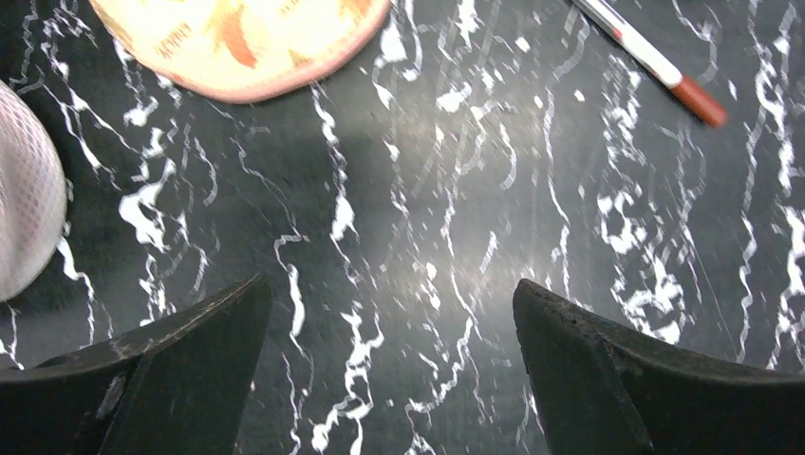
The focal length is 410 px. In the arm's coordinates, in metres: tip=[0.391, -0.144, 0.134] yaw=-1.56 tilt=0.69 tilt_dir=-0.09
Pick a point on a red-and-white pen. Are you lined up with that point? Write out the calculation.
Red-and-white pen: at (652, 63)
Going straight down, the gripper lands at: (379, 225)
Offset right in the image ≈ 0.168 m
Offset up in the image ≈ 0.099 m
Image right, in the arm's axes = (cos(yaw), sin(yaw)) = (cos(-1.56), sin(-1.56)) = (0.011, -1.000)
Image up, in the arm's axes = (-sin(yaw), cos(yaw)) = (1.000, 0.011)
Move = offset right × image right + offset up × image up = 0.168 × (0.011, -1.000) + 0.099 × (1.000, 0.011) = (0.101, -0.167) m
New position = tip + move = (0.391, -0.144) + (0.101, -0.167) = (0.492, -0.311) m
Distance to move = √(0.101² + (-0.167)²) = 0.195 m
Lined up (within 0.02 m)? 0.195 ≥ 0.02, so no
